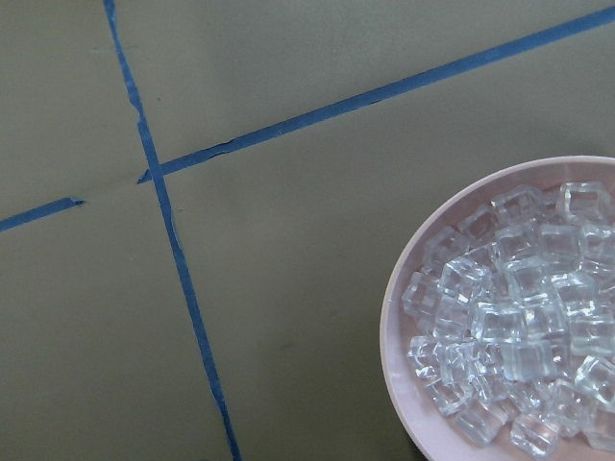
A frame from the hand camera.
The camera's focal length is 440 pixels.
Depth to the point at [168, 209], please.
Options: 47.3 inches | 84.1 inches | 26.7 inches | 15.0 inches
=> 15.0 inches
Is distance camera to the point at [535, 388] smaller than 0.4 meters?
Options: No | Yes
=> Yes
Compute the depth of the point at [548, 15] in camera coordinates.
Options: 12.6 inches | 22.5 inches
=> 12.6 inches
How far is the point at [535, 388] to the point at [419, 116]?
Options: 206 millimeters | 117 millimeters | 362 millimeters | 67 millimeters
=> 206 millimeters
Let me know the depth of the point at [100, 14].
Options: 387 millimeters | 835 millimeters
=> 387 millimeters
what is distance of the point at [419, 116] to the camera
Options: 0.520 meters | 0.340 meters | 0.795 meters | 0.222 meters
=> 0.340 meters
